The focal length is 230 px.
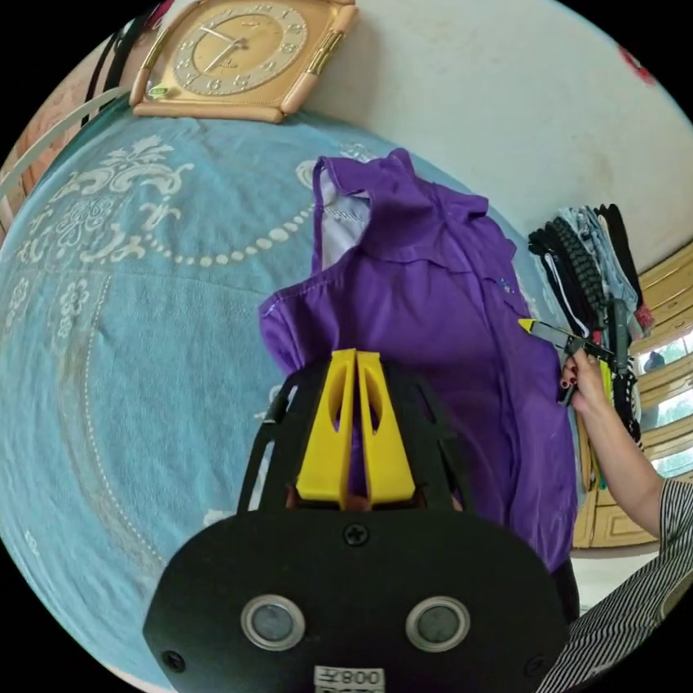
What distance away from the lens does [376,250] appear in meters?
0.260

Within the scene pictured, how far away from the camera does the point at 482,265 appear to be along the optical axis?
35.3cm

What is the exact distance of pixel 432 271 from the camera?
29.6 cm

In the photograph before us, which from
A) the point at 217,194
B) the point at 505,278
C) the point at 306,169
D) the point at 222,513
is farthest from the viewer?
the point at 505,278

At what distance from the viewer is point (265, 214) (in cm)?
23.2

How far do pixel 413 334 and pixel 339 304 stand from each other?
3.45 inches

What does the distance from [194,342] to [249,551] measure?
16.2 centimetres

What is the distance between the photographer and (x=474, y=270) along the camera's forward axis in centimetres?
33.1

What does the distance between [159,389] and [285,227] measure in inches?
8.05

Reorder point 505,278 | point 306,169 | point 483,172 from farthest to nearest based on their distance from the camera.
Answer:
1. point 483,172
2. point 505,278
3. point 306,169

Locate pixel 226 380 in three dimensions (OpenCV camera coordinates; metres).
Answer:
(-0.092, 0.025, 0.161)

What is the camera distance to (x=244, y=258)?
0.202 metres

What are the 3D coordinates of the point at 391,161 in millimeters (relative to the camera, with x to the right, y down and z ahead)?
(78, -338, 335)

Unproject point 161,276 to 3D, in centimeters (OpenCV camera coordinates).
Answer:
(-16.6, -6.4, 16.2)

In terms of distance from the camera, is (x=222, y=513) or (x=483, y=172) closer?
(x=222, y=513)

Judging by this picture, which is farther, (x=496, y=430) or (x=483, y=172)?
(x=483, y=172)

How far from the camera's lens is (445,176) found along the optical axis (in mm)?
534

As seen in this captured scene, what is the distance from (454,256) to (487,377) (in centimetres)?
20.0

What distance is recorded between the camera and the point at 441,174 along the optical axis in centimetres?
52.5

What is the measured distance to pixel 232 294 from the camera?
0.610 feet

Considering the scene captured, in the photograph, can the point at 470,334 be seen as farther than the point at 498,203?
No

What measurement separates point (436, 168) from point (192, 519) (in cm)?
86.1

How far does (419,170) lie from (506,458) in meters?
0.627
